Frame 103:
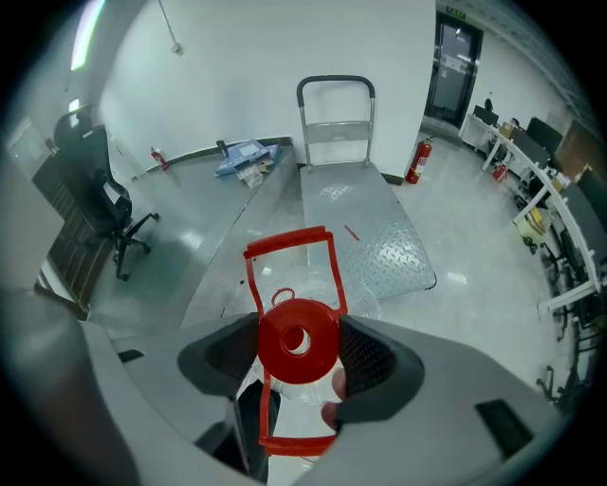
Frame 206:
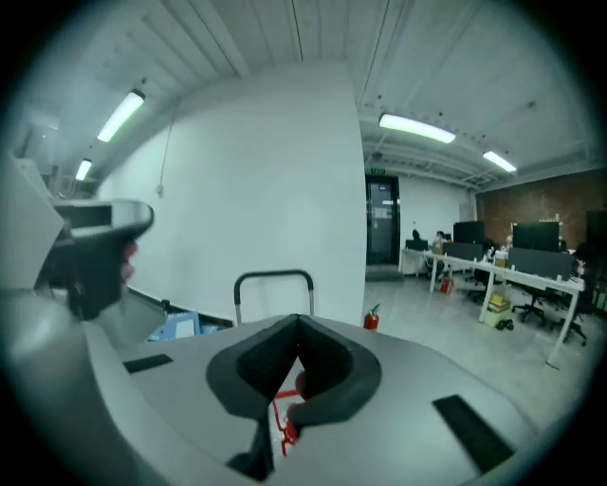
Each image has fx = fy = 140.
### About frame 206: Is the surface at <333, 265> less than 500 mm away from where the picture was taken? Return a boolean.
False

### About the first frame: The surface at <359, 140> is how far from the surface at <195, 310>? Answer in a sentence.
Between the surface at <195, 310> and the surface at <359, 140>, the distance is 1579 mm.

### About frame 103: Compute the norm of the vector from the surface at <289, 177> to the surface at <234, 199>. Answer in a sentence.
The segment joining the surface at <289, 177> and the surface at <234, 199> has a length of 625 mm.

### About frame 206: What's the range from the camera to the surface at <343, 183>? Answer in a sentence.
The surface at <343, 183> lies at roughly 911 mm from the camera.

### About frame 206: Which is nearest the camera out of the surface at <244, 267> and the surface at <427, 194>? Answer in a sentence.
Between the surface at <427, 194> and the surface at <244, 267>, the nearer to the camera turns out to be the surface at <244, 267>.

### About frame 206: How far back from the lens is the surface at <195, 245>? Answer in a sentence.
The picture puts the surface at <195, 245> at a depth of 1052 mm.

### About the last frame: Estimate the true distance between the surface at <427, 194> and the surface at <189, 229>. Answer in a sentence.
The vector from the surface at <427, 194> to the surface at <189, 229> has a length of 4817 mm.

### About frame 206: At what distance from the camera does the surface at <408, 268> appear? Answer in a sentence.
The surface at <408, 268> appears at a camera distance of 3267 mm.

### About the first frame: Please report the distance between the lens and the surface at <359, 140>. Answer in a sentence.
The scene depth at the surface at <359, 140> is 968 mm.

